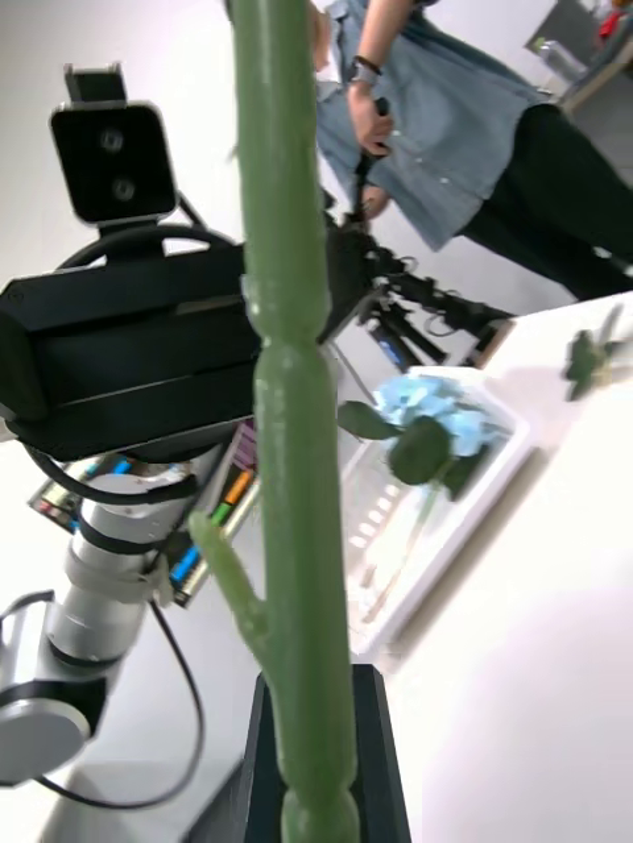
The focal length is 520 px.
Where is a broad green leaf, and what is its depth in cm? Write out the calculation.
Position in the image: (359, 419)
Endpoints: (359, 436), (375, 409)
Span in pixels = √((375 − 359)² + (436 − 409)²) = 31 px
Physical span ≈ 4.3 cm
Distance from the camera = focal length × physical span ÷ span in pixels = 520 × 4.3 ÷ 31 = 72.1 cm
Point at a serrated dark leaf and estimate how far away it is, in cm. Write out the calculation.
Position in the image: (422, 449)
Endpoints: (399, 480), (441, 426)
Span in pixels = √((441 − 399)² + (480 − 426)²) = 68 px
Physical span ≈ 8.6 cm
Distance from the camera = focal length × physical span ÷ span in pixels = 520 × 8.6 ÷ 68 = 65.8 cm
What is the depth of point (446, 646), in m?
0.529
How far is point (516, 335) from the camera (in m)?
0.860
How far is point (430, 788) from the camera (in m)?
0.433
